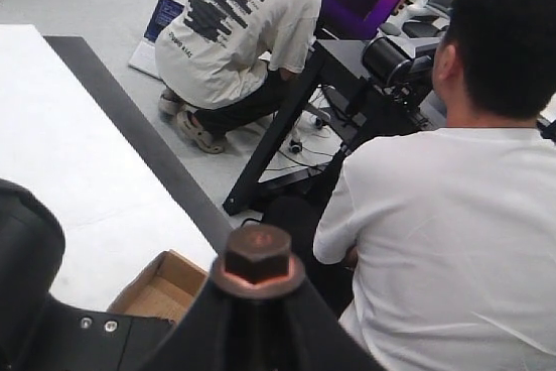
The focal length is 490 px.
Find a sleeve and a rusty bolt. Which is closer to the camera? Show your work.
Sleeve: at (290, 48), depth: about 176.9 cm
Rusty bolt: at (259, 250), depth: about 9.8 cm
Depths: 9.8 < 176.9
Closer: rusty bolt
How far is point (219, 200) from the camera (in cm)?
186.1
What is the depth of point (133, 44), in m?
2.369
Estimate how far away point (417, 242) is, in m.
0.695
